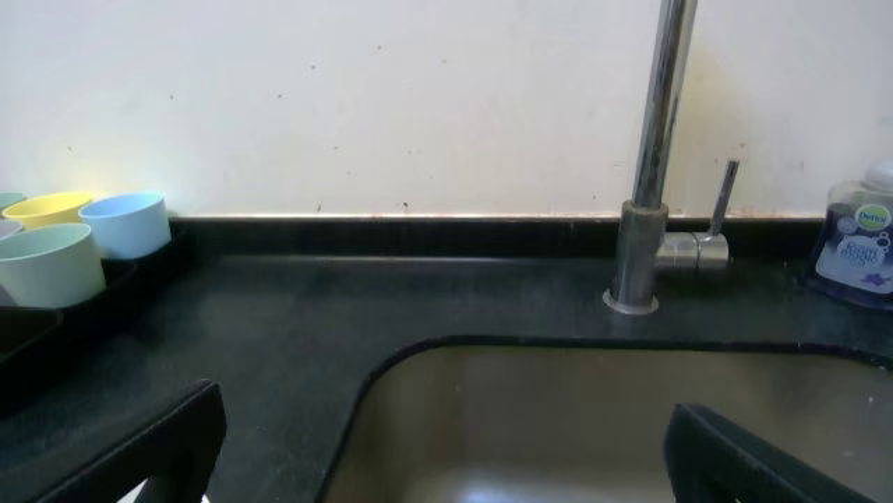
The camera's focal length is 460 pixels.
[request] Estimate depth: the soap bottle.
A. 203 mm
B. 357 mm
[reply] B
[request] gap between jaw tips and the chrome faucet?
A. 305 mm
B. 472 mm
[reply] A
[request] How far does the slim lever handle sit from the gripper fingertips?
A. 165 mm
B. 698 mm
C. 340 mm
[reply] C
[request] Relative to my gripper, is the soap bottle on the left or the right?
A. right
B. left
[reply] A
